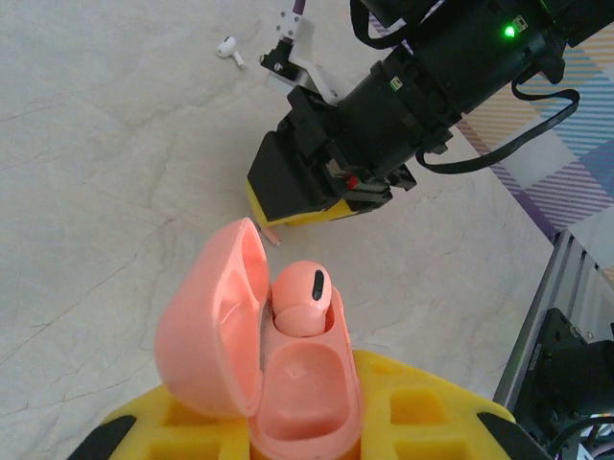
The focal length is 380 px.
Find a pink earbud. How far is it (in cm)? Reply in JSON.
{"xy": [305, 297], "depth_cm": 8.9}
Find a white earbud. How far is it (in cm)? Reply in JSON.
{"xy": [227, 48], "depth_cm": 36.6}
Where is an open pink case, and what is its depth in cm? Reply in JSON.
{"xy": [211, 326], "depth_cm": 5.4}
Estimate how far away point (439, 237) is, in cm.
41.4
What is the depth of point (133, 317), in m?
0.219
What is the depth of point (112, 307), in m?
0.216
